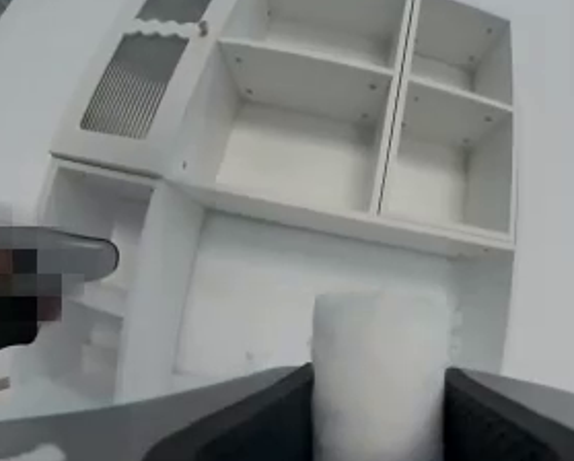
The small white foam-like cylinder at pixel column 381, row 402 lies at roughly 9 centimeters from the camera.
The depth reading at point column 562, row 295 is 65 centimeters.
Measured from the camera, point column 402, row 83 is 56 centimeters away.
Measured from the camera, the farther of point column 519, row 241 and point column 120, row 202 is point column 120, row 202.
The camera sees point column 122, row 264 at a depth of 80 centimeters.
